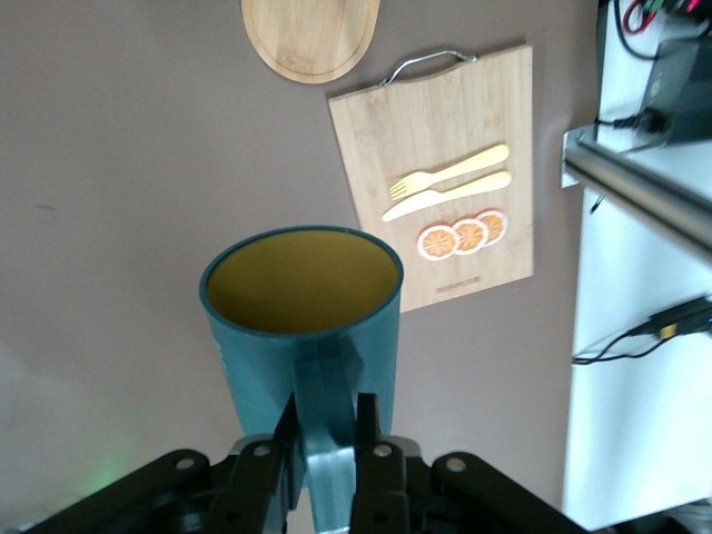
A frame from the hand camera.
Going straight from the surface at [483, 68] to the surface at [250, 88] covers 0.26 m.
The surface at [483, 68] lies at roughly 0.49 m from the camera.
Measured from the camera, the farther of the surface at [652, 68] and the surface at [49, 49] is the surface at [652, 68].
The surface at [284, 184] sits 0.54 m from the camera.
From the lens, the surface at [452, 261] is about 0.63 m away.
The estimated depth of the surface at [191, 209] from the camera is 0.54 m.
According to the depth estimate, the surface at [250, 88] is 0.48 m from the camera.
